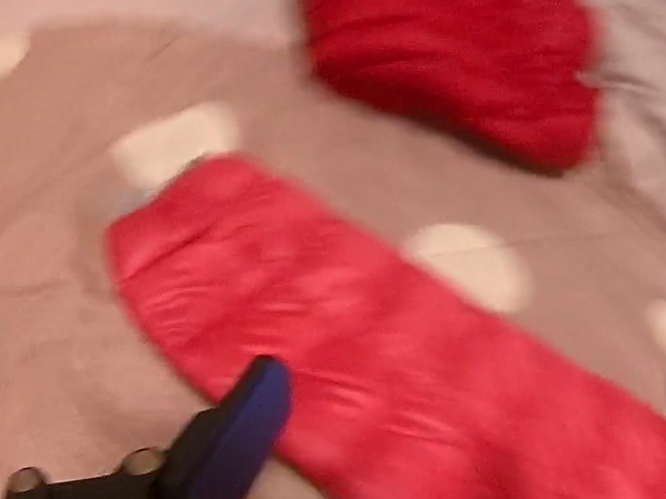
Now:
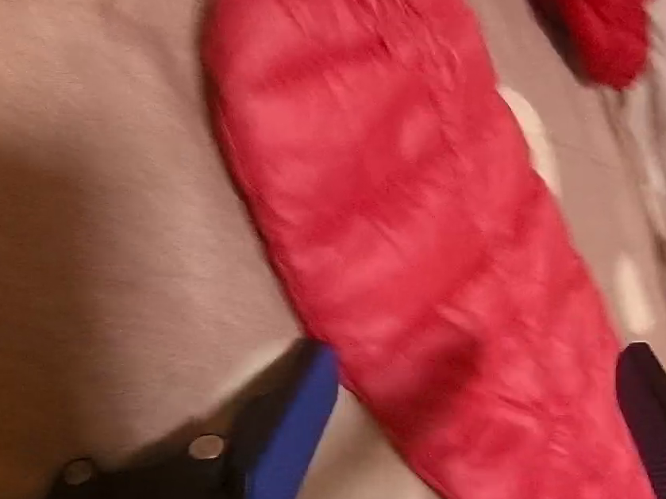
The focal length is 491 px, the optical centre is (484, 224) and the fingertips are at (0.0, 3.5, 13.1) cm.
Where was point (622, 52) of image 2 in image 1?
[559, 134]
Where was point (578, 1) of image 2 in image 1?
[483, 120]
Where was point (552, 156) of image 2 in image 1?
[513, 256]
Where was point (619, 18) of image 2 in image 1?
[540, 108]
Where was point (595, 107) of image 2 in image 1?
[579, 189]
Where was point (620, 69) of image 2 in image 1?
[565, 149]
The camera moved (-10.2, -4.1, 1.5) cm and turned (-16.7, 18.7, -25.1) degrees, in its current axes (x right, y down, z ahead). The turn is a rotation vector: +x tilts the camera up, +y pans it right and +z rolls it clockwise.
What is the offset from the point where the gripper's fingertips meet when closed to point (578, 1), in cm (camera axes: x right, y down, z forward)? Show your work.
Same point in image 1: (483, 120)
Lens distortion: significant, but it mostly cancels in the depth
Corrected for the turn = (483, 120) rotated by (16.7, -18.7, 25.1) degrees = (399, -75)
Shift in x = 399 − 578 = -179 px
Pixels from centre = 399 − 484 = -85 px
Depth = (focal length × move right − pixels from centre × move ahead) ÷ shift = (491 × (-10.2) − (-85) × 1.5) ÷ (-179) = (-5008.2 − (-127.5)) ÷ (-179) = -4880.7 ÷ (-179) = 27.3 cm
Right of the camera ≈ 5.7 cm
Down from the camera ≈ -13.6 cm
From the fingertips = (right, down, depth) − fingertips = (5.7, -13.6, 27.3) − (0.0, 3.5, 13.1) = (5.7, -17.1, 14.2) cm
Between the fingers? no
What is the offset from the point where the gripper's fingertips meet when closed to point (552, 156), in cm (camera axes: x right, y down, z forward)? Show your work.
Same point in image 1: (513, 256)
Lens distortion: small
Corrected for the turn = (513, 256) rotated by (16.7, -18.7, 25.1) degrees = (368, 86)
Shift in x = 368 − 552 = -184 px
Pixels from centre = 368 − 484 = -116 px
Depth = (focal length × move right − pixels from centre × move ahead) ÷ shift = (491 × (-10.2) − (-116) × 1.5) ÷ (-184) = (-5008.2 − (-174)) ÷ (-184) = -4834.2 ÷ (-184) = 26.3 cm
Right of the camera = (x − centre x) × depth ÷ focal length = (552 − 484) × 26.3 ÷ 491 = 3.6 cm
Down from the camera = (y − centre y) × depth ÷ focal length = (156 − 224) × 26.3 ÷ 491 = -3.6 cm
From the fingertips = (right, down, depth) − fingertips = (3.6, -3.6, 26.3) − (0.0, 3.5, 13.1) = (3.6, -7.1, 13.2) cm
Between the fingers? no
